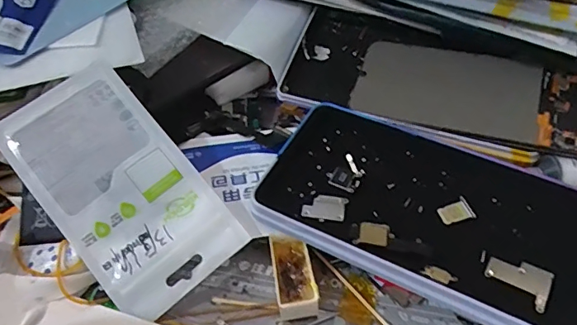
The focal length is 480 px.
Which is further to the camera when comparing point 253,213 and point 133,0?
point 133,0

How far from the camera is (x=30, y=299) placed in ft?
0.848

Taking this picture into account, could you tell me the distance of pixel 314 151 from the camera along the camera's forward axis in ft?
1.017

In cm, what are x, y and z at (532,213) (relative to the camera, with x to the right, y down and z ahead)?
(13.8, 2.9, 27.3)

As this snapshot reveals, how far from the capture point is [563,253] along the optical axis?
25.6cm

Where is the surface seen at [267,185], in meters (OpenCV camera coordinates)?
(-0.013, 0.014, 0.287)

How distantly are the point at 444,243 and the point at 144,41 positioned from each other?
0.780 ft

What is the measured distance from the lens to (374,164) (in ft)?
0.993

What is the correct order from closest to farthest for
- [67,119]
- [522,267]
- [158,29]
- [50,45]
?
[522,267], [67,119], [50,45], [158,29]

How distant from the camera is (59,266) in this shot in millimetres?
265

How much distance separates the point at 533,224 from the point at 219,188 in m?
0.184

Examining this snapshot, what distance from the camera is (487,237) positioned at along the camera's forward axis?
0.874 ft

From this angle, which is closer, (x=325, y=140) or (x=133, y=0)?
(x=325, y=140)

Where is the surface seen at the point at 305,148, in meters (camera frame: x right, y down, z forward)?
(0.011, -0.009, 0.309)

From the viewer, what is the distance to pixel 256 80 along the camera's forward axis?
36.9cm

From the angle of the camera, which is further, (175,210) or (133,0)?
(133,0)

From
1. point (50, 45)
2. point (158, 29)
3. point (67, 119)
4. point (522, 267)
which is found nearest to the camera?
point (522, 267)

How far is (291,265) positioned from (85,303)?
4.60 inches

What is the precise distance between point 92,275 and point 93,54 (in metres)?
0.141

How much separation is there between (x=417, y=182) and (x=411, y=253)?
0.053 metres

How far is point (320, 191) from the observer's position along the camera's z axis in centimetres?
29.0

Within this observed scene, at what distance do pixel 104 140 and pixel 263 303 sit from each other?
13.4 cm

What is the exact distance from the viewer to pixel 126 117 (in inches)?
11.37
